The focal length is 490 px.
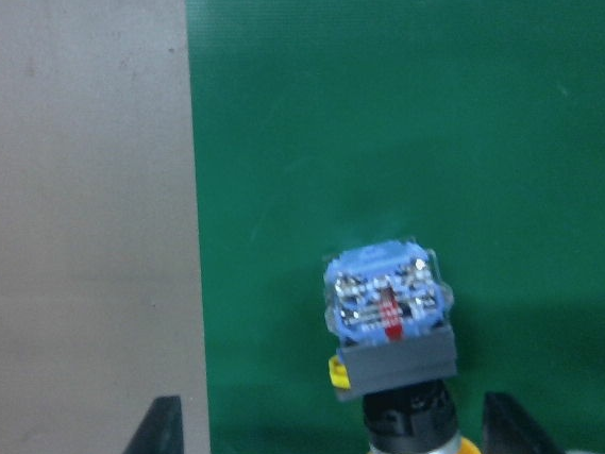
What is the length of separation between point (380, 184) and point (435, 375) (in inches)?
2.41

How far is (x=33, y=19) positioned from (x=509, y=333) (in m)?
0.246

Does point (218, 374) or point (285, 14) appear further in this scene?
point (218, 374)

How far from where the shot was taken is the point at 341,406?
6.92 inches

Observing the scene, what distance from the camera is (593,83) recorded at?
0.495 ft

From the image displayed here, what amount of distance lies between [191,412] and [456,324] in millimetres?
157

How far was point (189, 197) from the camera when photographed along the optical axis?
239 mm

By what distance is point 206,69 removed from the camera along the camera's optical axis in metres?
0.156

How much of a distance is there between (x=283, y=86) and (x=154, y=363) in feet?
0.551

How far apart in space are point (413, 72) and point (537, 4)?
0.136ft

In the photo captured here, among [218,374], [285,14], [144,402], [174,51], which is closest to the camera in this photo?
[285,14]

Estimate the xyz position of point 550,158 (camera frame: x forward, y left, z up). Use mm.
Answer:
(156, -78, 22)

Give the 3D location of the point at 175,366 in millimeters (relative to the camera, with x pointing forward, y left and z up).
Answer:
(255, 66, -72)

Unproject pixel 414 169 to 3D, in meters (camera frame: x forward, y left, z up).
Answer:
(0.159, -0.036, 0.019)

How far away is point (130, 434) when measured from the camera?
26.3 centimetres

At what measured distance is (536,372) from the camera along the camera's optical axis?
170 millimetres

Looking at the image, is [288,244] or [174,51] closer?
[288,244]

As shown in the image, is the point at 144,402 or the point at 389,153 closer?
the point at 389,153

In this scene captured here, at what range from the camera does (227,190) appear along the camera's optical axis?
163mm

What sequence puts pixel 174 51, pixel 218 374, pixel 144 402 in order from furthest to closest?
pixel 144 402, pixel 174 51, pixel 218 374

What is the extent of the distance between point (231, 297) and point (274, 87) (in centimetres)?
7.2

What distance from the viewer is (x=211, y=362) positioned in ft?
0.573

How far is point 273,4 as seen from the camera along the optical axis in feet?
0.499
